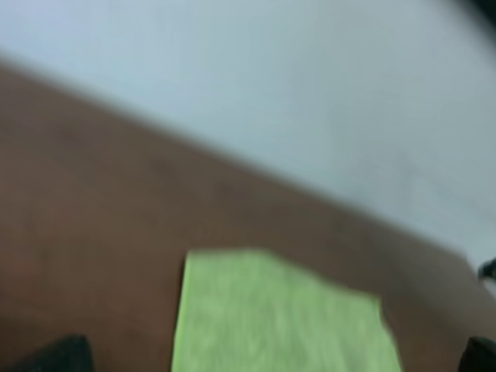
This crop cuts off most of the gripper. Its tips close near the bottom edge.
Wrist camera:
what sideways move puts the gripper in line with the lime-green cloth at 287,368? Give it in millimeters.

16 mm to the right

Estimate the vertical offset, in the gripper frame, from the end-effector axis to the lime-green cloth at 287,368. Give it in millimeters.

243 mm down

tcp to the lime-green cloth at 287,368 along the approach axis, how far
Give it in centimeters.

22.1 cm

